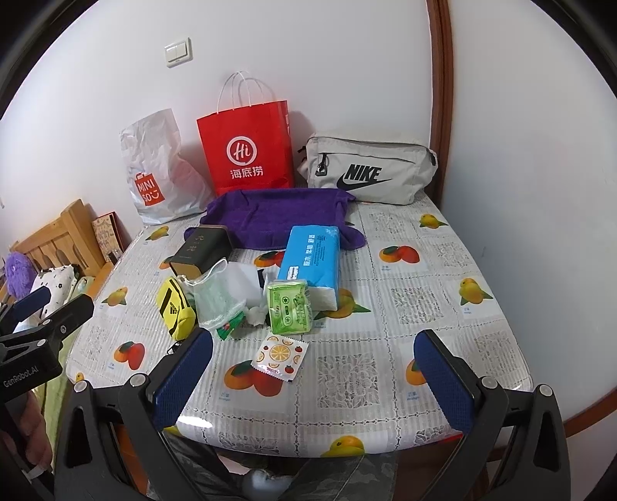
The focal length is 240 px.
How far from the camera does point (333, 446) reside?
0.716 feet

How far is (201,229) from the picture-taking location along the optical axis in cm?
45.6

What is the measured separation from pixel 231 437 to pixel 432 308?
35.2 centimetres

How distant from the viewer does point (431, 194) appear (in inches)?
29.78

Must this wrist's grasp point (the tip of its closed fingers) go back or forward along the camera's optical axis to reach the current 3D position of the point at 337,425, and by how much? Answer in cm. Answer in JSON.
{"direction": "forward", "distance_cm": 10.5}

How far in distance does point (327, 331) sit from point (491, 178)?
56.6cm

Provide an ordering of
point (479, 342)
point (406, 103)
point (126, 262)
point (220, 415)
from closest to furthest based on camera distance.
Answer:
1. point (220, 415)
2. point (479, 342)
3. point (126, 262)
4. point (406, 103)

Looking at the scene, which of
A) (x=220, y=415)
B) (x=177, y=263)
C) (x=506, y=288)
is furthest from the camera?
(x=506, y=288)

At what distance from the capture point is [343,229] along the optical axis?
468mm

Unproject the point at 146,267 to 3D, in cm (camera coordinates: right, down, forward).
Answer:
(-40.6, 1.3, 47.6)

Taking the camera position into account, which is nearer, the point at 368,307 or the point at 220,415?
the point at 220,415

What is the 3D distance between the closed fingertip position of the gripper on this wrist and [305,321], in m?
0.19

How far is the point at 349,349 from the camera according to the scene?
312 millimetres

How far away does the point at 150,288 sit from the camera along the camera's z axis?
0.43 metres

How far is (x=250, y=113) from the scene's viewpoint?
49.5cm

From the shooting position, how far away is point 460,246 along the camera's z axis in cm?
46.2

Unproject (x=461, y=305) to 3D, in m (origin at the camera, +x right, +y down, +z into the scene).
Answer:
(0.252, 0.074, 0.344)

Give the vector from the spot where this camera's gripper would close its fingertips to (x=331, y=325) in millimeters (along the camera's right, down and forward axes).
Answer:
(26, 57, 216)

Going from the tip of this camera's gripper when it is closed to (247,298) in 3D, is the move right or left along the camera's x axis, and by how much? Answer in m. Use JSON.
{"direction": "left", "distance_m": 0.098}

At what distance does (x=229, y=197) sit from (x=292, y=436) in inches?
23.70

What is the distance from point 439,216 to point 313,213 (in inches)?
13.11

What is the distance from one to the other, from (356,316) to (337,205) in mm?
290

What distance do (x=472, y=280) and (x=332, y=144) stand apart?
1.546 ft

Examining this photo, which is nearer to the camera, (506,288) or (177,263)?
(177,263)

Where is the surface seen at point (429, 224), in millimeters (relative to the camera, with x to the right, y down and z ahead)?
(284, -94, 528)

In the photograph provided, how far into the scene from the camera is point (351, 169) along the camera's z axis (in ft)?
1.87
